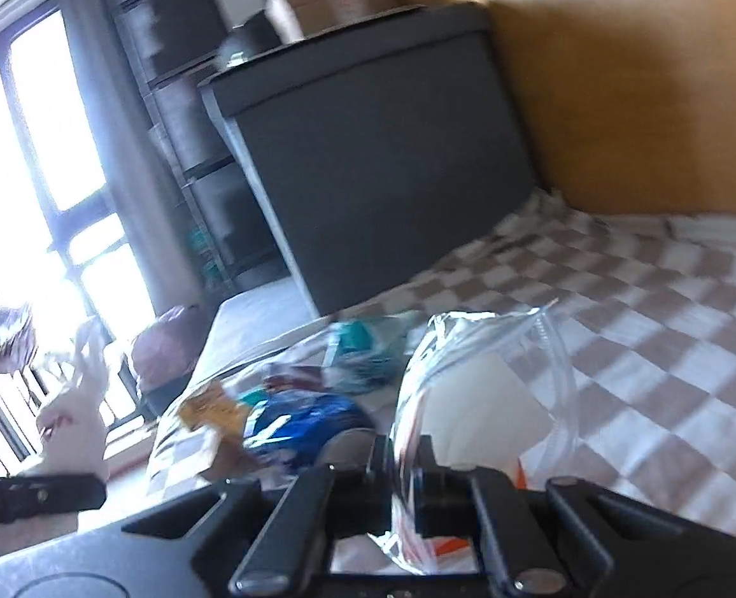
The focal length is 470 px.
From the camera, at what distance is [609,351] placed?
0.970 feet

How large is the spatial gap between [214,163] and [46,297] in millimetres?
1257

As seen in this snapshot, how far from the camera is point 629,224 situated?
1.514ft

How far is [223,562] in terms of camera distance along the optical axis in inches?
2.50

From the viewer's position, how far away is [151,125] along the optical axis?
162.2 centimetres

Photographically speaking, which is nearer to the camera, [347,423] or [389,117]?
[347,423]

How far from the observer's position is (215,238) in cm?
126.8

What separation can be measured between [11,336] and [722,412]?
1.68 m

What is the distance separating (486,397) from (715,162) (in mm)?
371

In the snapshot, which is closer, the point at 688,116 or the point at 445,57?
the point at 688,116

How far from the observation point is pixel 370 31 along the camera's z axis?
0.52 m

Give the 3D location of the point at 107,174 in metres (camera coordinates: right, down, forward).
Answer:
(-1.048, -0.507, 1.656)

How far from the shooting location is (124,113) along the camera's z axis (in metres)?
1.58

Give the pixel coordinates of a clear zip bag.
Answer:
(485, 391)

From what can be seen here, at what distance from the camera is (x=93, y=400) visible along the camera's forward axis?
216 millimetres

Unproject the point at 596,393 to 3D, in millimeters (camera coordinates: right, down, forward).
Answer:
(139, 57, 261)

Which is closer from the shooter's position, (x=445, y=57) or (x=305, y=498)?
(x=305, y=498)

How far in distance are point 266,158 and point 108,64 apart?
156.1cm
